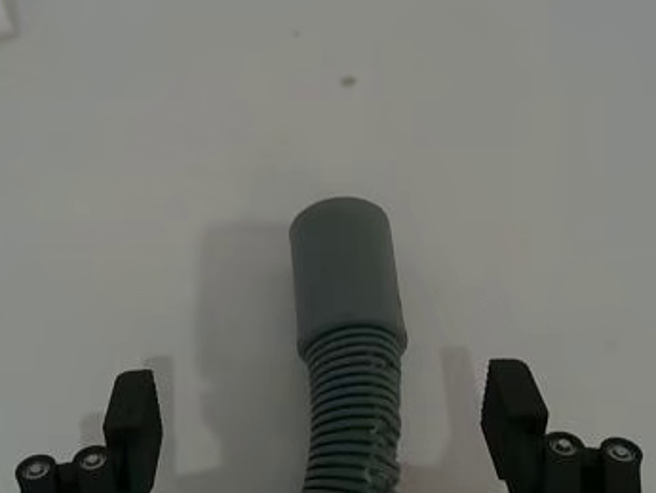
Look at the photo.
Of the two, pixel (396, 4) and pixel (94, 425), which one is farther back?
pixel (396, 4)
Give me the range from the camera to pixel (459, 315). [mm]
197
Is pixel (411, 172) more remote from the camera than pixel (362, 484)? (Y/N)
Y
